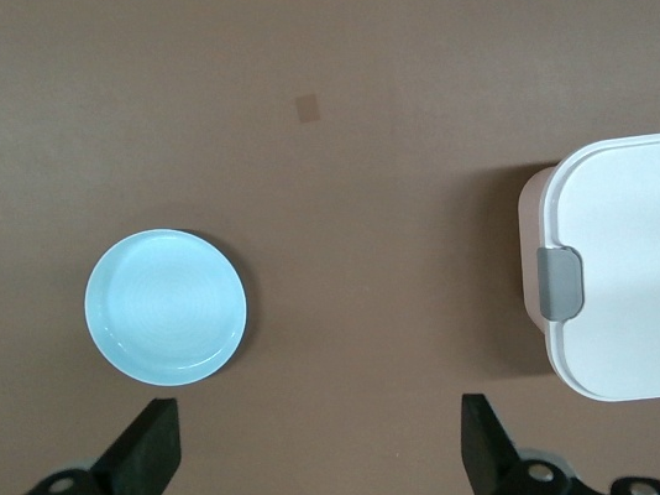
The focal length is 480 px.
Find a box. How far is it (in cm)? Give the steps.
Pixel: (647, 262)
Edge pixels: (628, 138), (649, 397)
Size in pixels = √((649 − 628)² + (397 − 138)²) = 260 px
Actual size ≈ 23.1 cm
Depth = focal length × actual size / size in pixels = 480 × 23.1 / 260 = 42.6 cm
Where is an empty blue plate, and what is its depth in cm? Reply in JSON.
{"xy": [167, 321], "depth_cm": 56.8}
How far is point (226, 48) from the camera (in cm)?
53.7
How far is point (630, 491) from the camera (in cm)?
9.6
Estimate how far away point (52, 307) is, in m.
0.567
